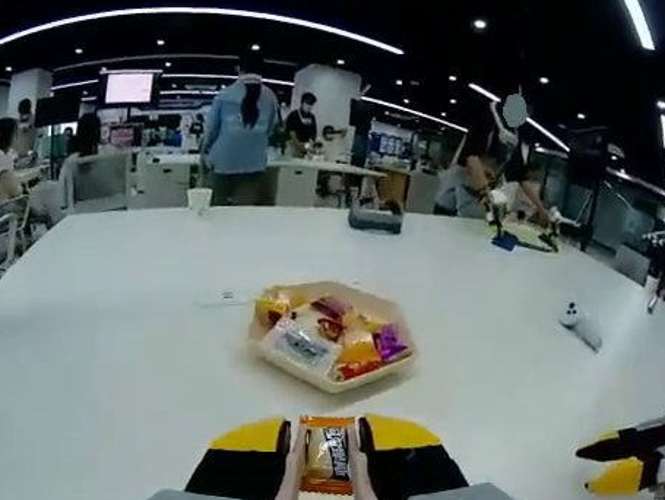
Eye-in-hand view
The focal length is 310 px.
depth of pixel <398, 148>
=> 533.9 cm
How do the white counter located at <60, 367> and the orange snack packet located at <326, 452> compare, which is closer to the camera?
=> the orange snack packet
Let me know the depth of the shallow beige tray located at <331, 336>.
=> 36.2 cm
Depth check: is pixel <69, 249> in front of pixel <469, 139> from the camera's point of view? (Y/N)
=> Y
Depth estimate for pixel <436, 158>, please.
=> 531.6 cm
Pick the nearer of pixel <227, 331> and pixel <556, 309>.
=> pixel <227, 331>
